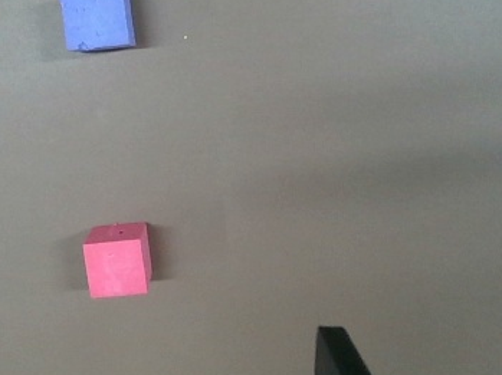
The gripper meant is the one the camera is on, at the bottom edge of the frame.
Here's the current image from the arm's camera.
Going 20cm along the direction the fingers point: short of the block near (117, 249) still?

yes

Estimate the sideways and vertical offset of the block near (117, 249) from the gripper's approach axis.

left 6.1cm, down 7.6cm

